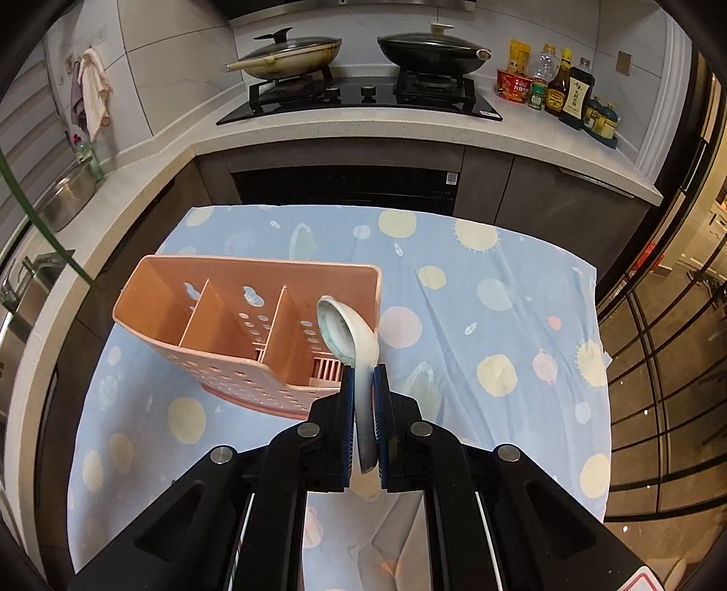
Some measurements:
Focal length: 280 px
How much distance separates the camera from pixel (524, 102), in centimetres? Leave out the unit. 65.9
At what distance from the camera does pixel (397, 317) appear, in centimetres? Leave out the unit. 30.0
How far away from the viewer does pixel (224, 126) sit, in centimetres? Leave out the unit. 57.3
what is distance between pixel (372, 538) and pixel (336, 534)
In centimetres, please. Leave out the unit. 3.2
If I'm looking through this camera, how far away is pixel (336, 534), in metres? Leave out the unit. 0.182
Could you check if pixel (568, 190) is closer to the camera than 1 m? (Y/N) Y
